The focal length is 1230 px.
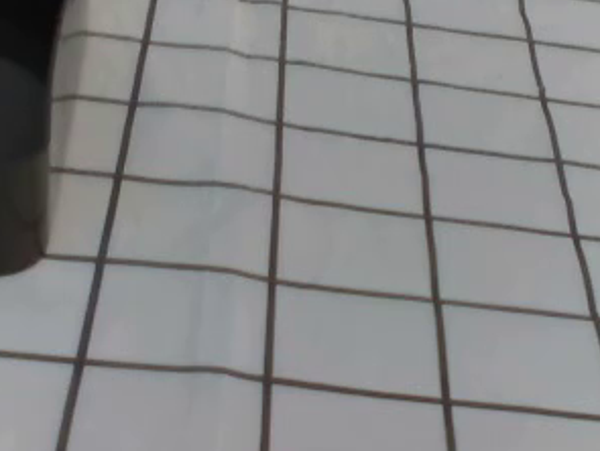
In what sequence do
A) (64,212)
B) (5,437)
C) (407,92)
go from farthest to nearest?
(407,92), (64,212), (5,437)

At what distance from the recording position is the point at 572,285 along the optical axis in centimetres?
37.4

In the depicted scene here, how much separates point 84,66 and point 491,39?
0.157 m

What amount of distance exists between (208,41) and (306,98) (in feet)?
0.144

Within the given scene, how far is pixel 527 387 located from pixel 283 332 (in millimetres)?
69

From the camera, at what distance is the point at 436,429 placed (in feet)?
1.049

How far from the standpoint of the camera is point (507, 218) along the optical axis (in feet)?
1.297

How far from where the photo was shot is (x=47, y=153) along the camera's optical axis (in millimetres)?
334

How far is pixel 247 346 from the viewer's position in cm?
33.3

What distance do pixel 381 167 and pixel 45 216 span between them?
11.5 cm

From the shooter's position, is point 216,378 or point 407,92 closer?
point 216,378

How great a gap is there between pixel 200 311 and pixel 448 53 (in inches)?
6.89

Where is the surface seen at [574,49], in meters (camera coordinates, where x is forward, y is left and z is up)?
(0.482, -0.107, 0.069)

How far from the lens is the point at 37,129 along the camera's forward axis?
39.4cm

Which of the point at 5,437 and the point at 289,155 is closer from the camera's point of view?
the point at 5,437

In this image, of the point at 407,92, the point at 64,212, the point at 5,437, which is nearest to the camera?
the point at 5,437

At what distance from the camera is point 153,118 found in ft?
1.335

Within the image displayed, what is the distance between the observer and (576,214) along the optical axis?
40.2cm

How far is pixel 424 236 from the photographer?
0.382m

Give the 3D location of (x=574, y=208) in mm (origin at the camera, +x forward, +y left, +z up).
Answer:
(404, -91, 6)

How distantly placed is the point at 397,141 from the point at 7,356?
0.523ft

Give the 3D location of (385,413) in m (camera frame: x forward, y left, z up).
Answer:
(0.322, -0.022, -0.050)

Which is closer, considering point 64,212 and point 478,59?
point 64,212
